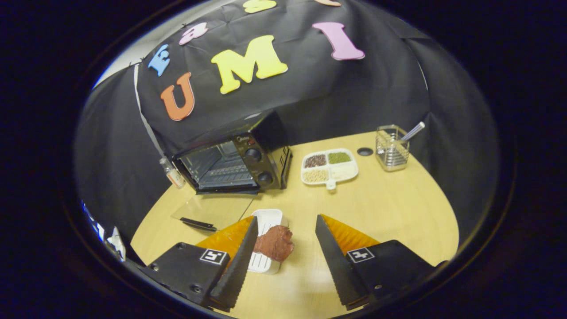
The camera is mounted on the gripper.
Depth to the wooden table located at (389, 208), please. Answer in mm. The wooden table located at (389, 208) sits about 217 millimetres away.
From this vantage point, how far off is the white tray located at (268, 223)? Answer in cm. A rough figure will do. It's 25 centimetres away.
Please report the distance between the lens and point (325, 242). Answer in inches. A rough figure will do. Its depth is about 4 inches.
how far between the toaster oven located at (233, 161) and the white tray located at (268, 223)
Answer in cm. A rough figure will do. About 36 centimetres, straight-line.
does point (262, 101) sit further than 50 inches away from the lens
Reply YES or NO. NO
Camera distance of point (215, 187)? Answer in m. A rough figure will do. Maybe 0.42 metres.
